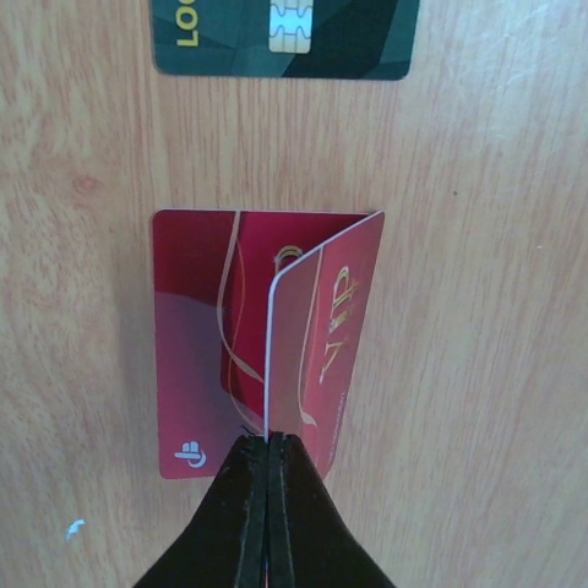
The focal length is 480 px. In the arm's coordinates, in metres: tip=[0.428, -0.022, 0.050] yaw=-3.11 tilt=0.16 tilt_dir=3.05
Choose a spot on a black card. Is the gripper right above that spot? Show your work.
Black card: pixel (348, 39)
Where the gripper would land: (246, 351)
Offset right in the picture ~ 0.022 m
Offset up in the picture ~ 0.074 m
Picture right, in the arm's axes = (cos(yaw), sin(yaw)) = (cos(-3.11), sin(-3.11)) = (-1.000, -0.032)
Picture up, in the arm's axes = (-sin(yaw), cos(yaw)) = (0.032, -1.000)
Move = offset right * picture right + offset up * picture up = 0.022 * (-1.000, -0.032) + 0.074 * (0.032, -1.000) = (-0.020, -0.075) m
Goal = tip + move = (0.428, -0.022) + (-0.020, -0.075) = (0.408, -0.097) m
Length of the move = sqrt((-0.020)**2 + (-0.075)**2) = 0.078 m
Lined up (within 0.02 m)? 0.078 >= 0.02, so no
